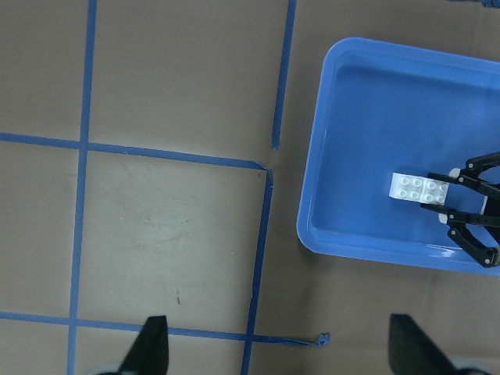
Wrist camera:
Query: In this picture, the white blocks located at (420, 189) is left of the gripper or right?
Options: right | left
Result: right
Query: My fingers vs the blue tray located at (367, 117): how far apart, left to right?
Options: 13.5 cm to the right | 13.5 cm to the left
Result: 13.5 cm to the right
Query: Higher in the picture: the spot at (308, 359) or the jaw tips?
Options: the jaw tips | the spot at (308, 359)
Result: the jaw tips
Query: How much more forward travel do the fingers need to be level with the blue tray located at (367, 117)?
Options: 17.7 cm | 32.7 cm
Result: 32.7 cm
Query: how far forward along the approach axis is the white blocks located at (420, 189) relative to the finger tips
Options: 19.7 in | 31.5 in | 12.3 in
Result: 12.3 in
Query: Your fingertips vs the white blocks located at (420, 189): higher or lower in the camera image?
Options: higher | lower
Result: lower
